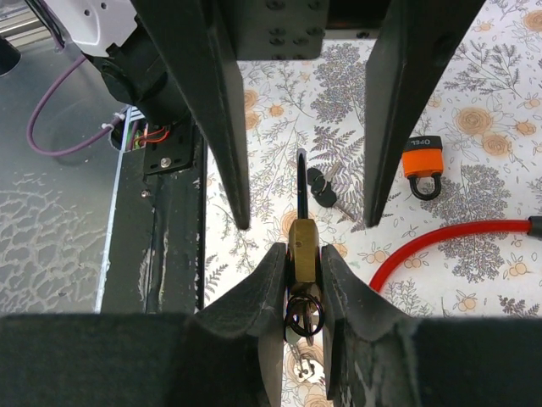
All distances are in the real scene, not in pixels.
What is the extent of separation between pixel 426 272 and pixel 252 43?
0.286 meters

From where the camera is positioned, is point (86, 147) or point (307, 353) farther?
point (86, 147)

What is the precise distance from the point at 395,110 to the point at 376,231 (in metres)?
0.279

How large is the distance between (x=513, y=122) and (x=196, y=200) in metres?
0.388

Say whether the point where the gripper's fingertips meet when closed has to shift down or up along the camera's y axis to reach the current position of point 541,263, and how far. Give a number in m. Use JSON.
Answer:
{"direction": "down", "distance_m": 0.036}

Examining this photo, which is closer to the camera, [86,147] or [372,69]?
[372,69]

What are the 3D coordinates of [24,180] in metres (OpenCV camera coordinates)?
(-0.369, -0.035, 0.587)

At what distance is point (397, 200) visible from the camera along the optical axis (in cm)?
39.2

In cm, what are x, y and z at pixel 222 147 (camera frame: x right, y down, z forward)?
(-1.7, -2.0, 13.5)

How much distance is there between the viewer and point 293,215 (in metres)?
0.423

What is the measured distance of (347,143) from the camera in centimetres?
44.4

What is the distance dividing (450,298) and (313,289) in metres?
0.268

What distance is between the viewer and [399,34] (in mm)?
107

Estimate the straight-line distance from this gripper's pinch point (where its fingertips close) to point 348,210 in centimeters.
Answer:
26.6

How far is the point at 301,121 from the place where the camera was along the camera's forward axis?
1.580ft

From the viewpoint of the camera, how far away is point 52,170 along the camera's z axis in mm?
578

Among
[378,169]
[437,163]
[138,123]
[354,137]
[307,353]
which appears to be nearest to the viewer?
[378,169]

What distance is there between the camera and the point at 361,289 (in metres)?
0.093

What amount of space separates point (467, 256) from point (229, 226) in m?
0.263

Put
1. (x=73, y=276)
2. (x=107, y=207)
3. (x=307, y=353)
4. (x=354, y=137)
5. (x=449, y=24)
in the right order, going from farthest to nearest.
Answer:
(x=107, y=207), (x=73, y=276), (x=354, y=137), (x=307, y=353), (x=449, y=24)

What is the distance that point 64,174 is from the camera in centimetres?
56.6

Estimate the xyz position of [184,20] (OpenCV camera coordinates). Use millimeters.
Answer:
(-24, -51, 105)

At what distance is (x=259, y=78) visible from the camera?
541mm

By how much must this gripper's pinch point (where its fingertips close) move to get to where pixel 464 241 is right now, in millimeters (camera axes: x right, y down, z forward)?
(181, 18, 202)

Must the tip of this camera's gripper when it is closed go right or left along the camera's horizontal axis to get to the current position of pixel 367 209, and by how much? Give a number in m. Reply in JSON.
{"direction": "right", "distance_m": 0.028}

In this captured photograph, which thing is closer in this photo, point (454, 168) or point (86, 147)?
point (454, 168)

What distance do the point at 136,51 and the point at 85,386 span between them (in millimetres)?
461
